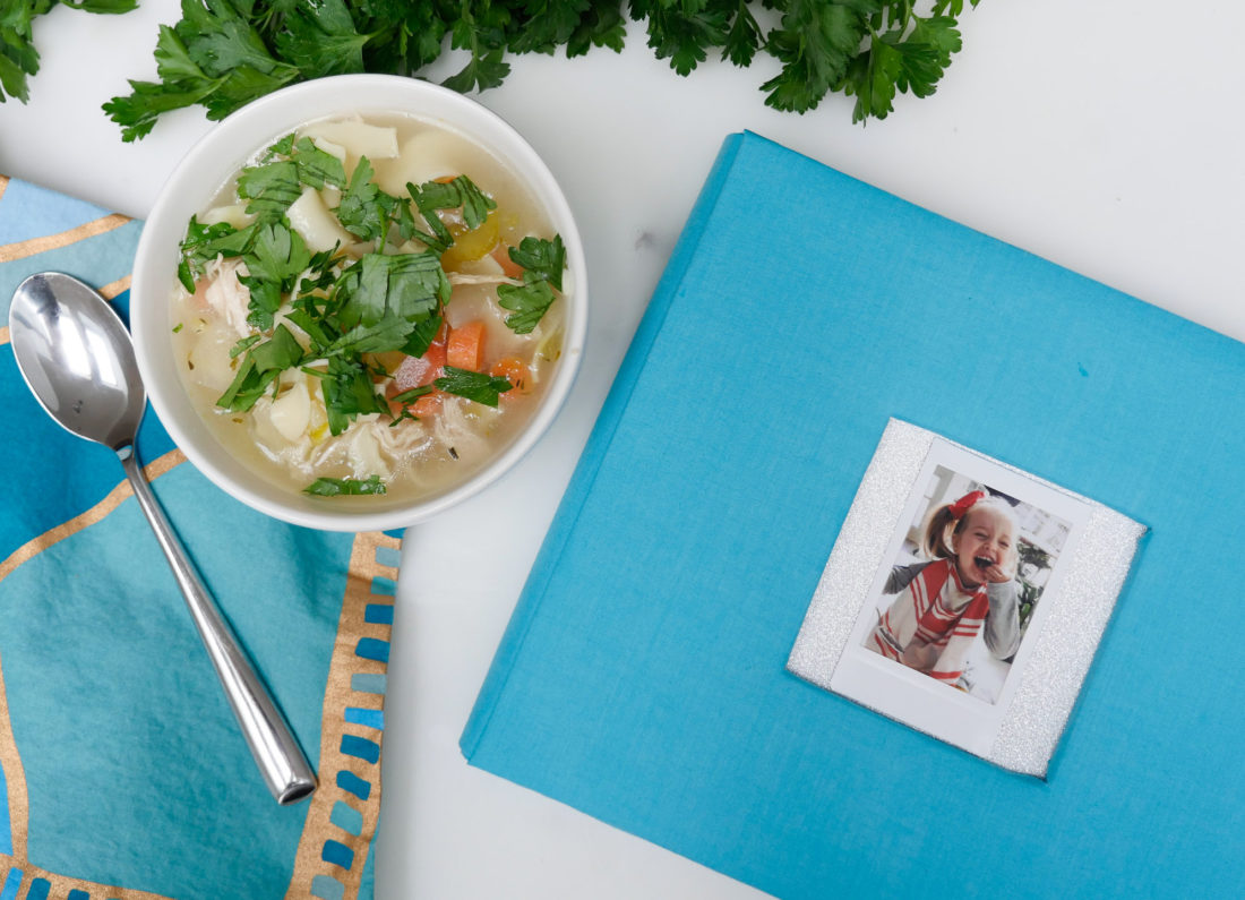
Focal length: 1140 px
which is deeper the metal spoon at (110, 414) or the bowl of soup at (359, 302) The metal spoon
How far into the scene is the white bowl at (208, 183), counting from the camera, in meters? 0.342 m
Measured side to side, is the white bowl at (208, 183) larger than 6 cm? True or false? True
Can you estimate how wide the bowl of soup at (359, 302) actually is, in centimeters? 13.6 cm
